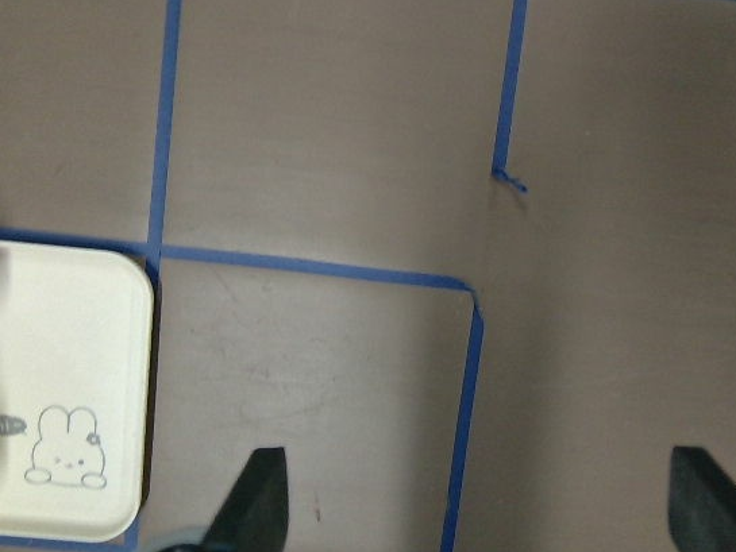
Robot, how far are your fingertips from the small rabbit drawing near 68,451? Tell me briefly.

The small rabbit drawing near 68,451 is 43.2cm away.

